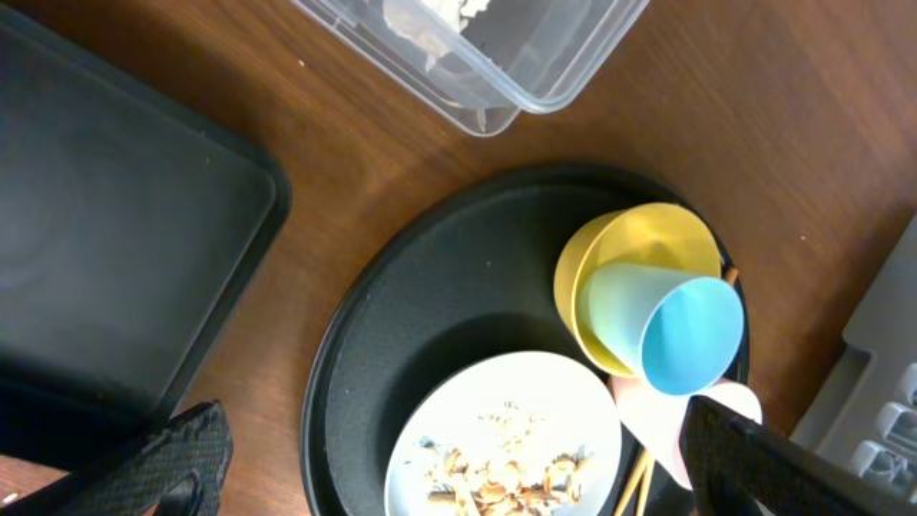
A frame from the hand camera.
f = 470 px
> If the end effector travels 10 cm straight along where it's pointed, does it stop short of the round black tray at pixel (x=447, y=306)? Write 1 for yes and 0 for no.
1
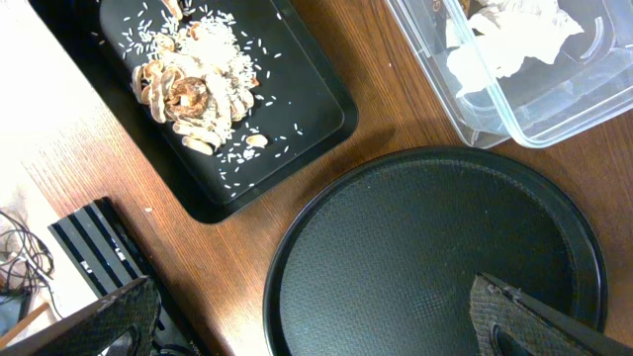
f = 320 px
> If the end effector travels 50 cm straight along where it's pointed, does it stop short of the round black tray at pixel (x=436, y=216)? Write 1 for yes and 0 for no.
0
